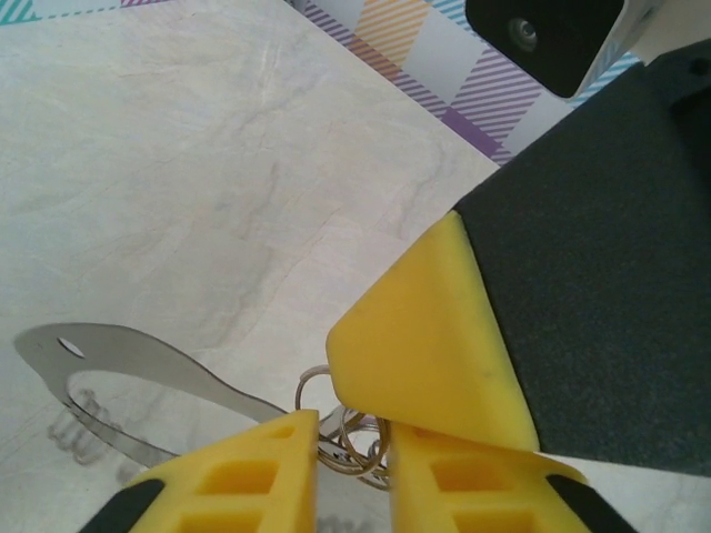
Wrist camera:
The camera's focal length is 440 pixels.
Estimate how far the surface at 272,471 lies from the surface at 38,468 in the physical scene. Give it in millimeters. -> 208 mm
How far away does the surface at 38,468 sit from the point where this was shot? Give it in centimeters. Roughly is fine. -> 21 cm
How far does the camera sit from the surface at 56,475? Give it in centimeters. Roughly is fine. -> 21 cm
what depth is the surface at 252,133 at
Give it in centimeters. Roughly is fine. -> 40 cm
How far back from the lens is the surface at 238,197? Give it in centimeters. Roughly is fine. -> 35 cm
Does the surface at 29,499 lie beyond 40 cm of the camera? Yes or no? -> No
